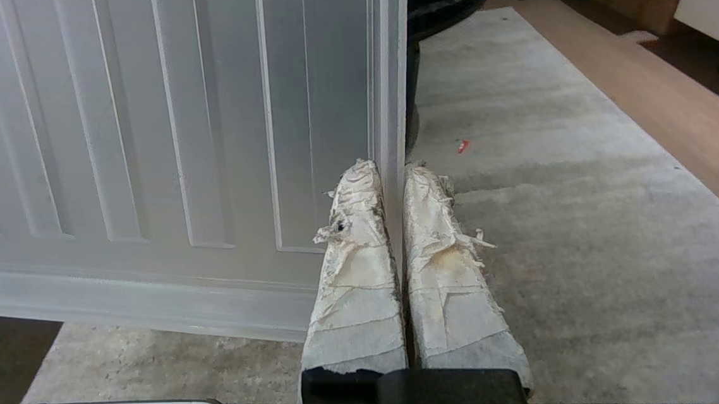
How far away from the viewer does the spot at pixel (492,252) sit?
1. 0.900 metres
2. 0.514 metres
1.
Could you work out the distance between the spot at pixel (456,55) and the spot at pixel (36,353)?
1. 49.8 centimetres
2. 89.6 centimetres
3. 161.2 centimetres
3.
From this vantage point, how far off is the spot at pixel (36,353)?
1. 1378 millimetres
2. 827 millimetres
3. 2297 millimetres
2.
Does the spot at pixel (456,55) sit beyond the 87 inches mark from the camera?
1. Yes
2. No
2.
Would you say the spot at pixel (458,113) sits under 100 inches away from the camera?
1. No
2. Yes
2.
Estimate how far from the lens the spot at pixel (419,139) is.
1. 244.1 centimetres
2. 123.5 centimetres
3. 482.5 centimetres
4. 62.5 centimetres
2.
